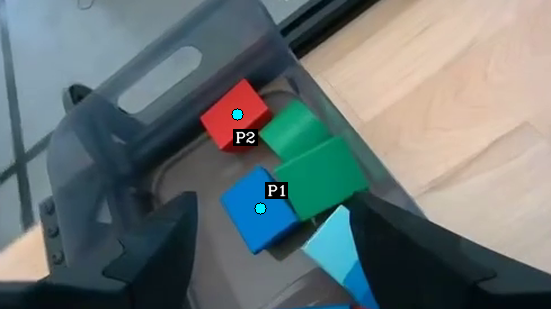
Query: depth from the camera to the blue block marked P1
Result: 7.6in.
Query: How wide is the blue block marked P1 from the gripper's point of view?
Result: 1.2in.
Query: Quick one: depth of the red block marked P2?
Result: 8.8in.
